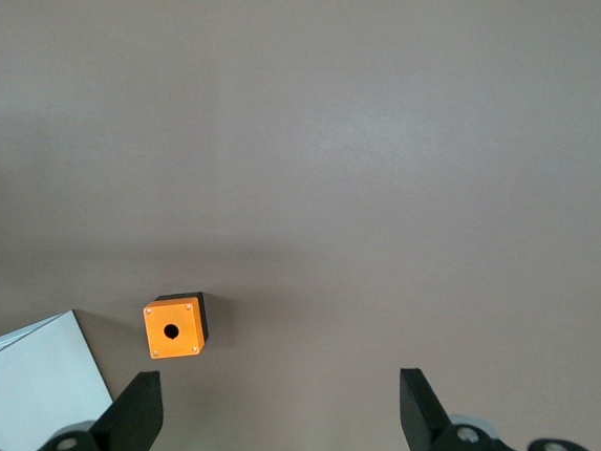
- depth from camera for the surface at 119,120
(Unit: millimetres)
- 610 millimetres
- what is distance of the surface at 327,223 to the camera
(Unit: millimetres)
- 625 millimetres
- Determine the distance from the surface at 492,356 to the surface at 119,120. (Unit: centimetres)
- 69.1 centimetres
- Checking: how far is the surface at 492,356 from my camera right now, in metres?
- 0.647 metres
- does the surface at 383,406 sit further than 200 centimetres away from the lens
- No
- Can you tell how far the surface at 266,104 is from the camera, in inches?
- 23.8 inches
